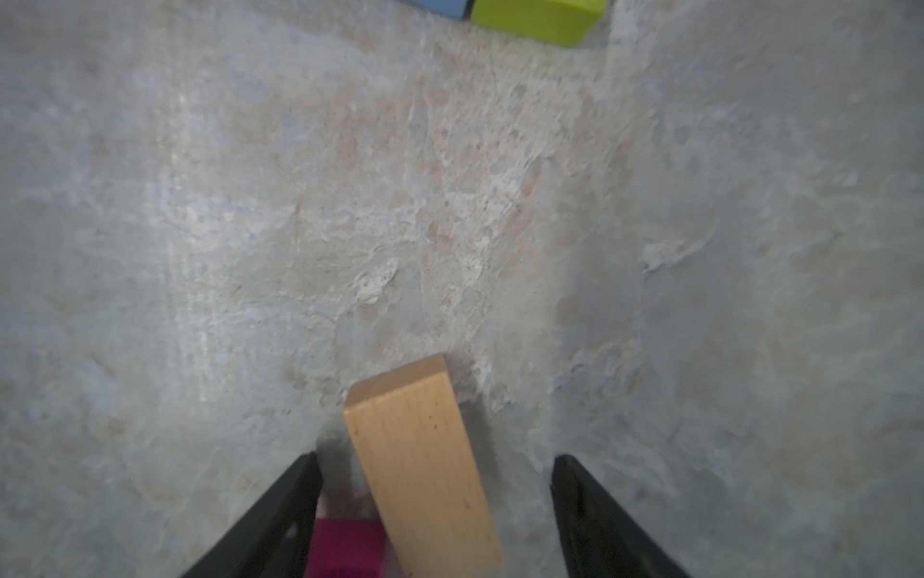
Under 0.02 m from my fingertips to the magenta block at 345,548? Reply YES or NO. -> NO
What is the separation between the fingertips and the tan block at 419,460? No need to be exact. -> 0.01 m
